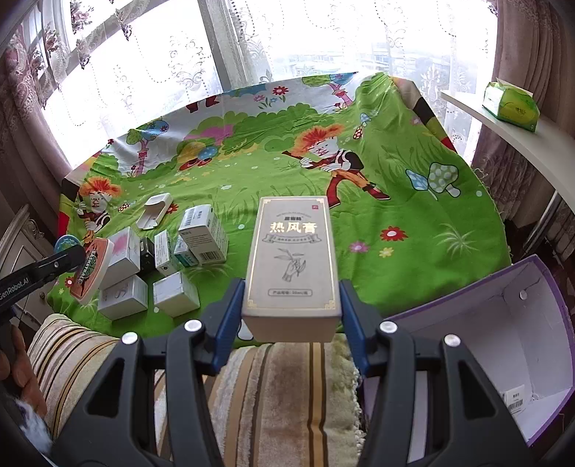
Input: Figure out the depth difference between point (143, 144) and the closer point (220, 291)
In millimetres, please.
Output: That's about 290 mm.
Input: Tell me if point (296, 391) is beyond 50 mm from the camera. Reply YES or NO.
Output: YES
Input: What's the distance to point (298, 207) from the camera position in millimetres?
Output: Around 157 mm.
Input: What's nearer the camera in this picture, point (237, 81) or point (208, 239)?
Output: Point (208, 239), it seems.
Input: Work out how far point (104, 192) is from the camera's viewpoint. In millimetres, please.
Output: I'd say 454 mm.
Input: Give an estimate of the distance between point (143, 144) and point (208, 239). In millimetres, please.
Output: Just about 535 mm.
